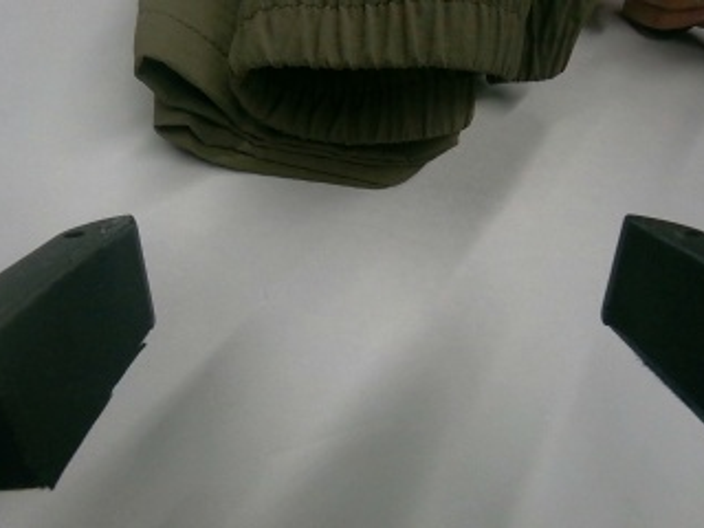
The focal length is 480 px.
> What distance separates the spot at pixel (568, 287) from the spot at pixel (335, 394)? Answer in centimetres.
9.1 centimetres or so.
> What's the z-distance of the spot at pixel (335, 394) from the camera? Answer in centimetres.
Roughly 12.1 centimetres from the viewpoint.
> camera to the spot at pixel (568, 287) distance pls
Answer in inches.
Maybe 6.3 inches.
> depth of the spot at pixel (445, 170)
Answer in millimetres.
175 millimetres.
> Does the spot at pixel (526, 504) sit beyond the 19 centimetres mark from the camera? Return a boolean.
False
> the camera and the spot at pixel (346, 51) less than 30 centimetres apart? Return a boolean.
True
